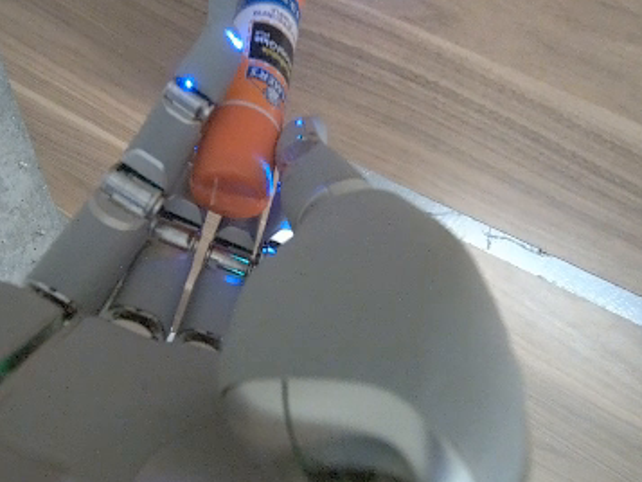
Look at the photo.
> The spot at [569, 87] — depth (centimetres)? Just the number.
19.8
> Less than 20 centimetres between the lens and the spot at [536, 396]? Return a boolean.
false
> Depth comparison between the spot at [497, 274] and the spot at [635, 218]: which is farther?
spot at [497, 274]
